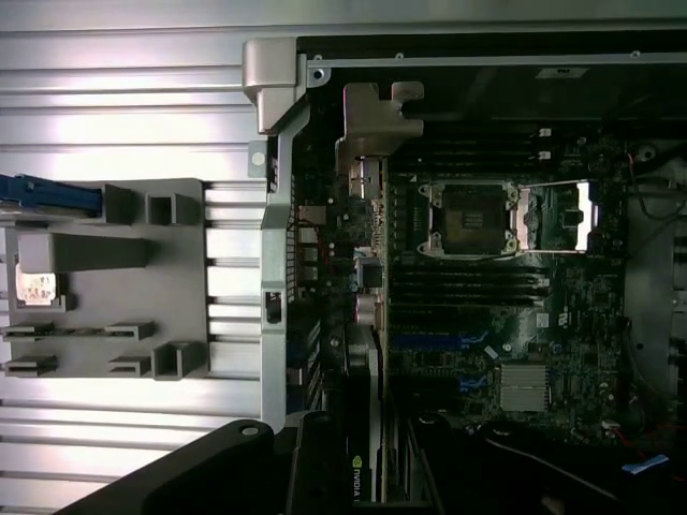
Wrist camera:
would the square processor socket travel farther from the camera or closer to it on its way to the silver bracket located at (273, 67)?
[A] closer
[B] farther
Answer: A
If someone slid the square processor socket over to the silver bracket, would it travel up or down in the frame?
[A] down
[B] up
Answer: B
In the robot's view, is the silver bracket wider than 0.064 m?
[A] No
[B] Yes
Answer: A
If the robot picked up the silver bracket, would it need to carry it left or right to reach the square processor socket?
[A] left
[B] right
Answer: B
